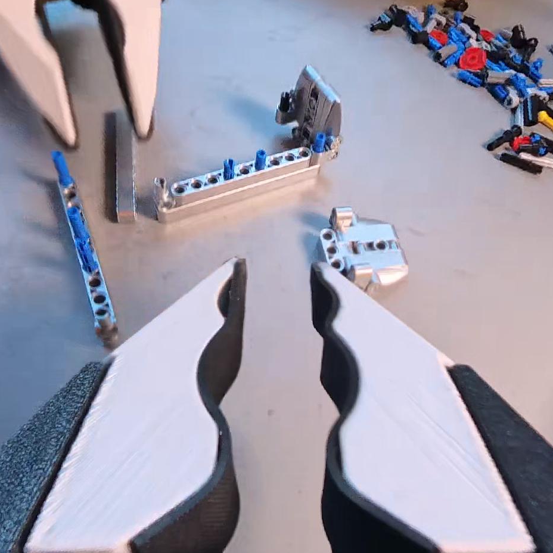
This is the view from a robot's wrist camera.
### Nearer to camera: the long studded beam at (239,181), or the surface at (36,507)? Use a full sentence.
The long studded beam at (239,181) and the surface at (36,507) differ in depth, and the closer of them is the surface at (36,507).

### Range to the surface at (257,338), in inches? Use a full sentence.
The range from the camera to the surface at (257,338) is 7.9 in.

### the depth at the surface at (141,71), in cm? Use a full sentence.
The range from the camera to the surface at (141,71) is 19.1 cm.

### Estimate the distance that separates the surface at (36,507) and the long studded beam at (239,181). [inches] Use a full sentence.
From the surface at (36,507) to the long studded beam at (239,181) it is 7.1 in.

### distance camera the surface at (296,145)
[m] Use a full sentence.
The surface at (296,145) is at a depth of 0.266 m.

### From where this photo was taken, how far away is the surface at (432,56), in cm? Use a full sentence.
Seen from the camera, the surface at (432,56) lies at a depth of 32.6 cm.

